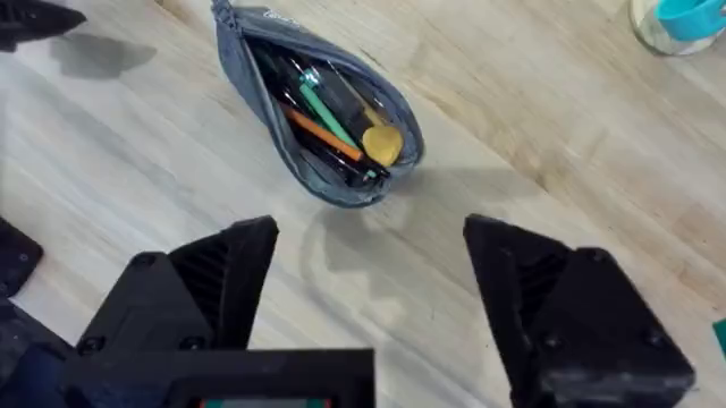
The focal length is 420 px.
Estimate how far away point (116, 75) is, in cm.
44.0
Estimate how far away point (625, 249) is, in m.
0.443
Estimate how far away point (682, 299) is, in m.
0.445
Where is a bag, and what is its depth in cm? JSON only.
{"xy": [247, 24], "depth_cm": 34.4}
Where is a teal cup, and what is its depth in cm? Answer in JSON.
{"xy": [692, 18], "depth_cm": 34.9}
